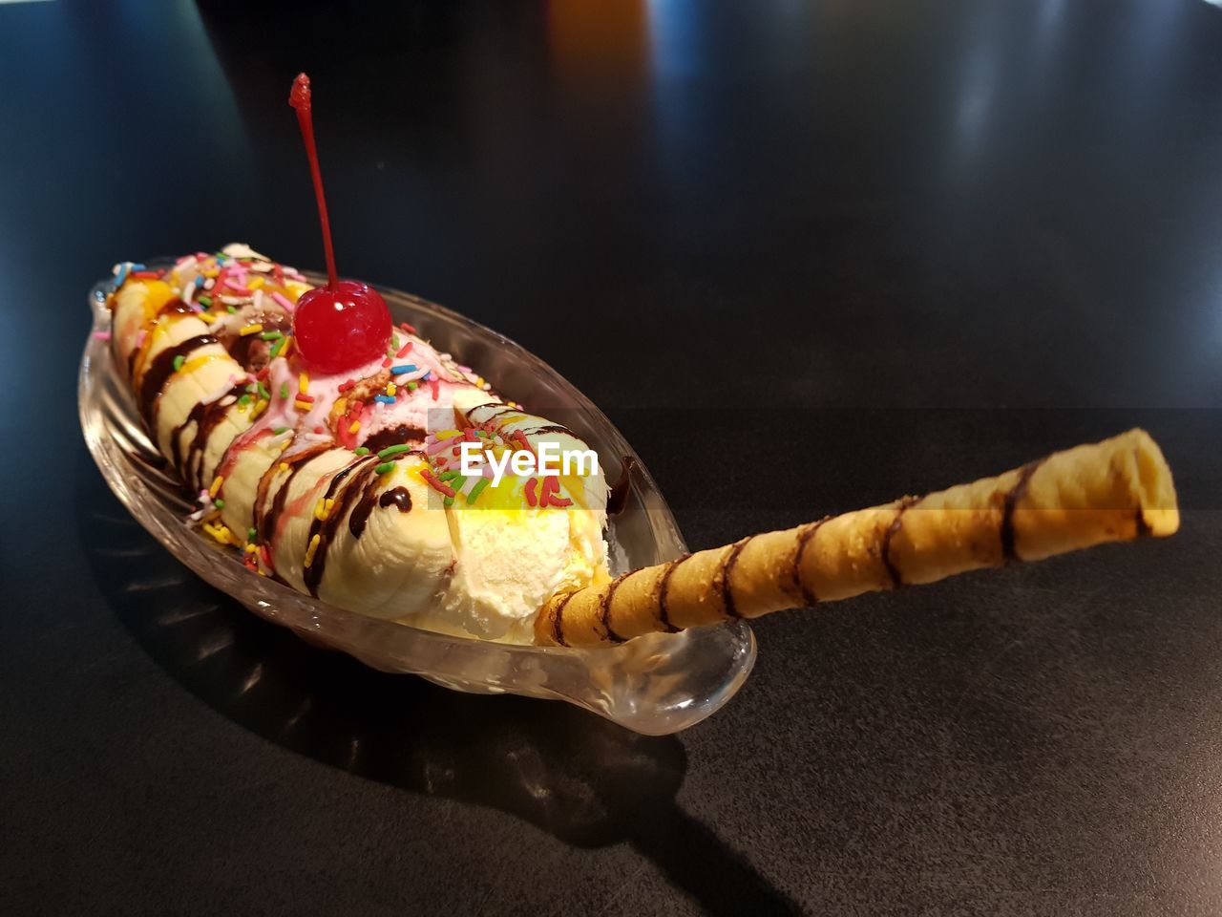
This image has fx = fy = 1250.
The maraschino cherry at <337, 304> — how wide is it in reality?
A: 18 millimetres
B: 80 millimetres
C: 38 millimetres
A: 18 millimetres
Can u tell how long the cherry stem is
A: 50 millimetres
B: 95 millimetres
A: 50 millimetres
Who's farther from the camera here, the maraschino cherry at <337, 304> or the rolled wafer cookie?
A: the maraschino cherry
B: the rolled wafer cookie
A: the maraschino cherry
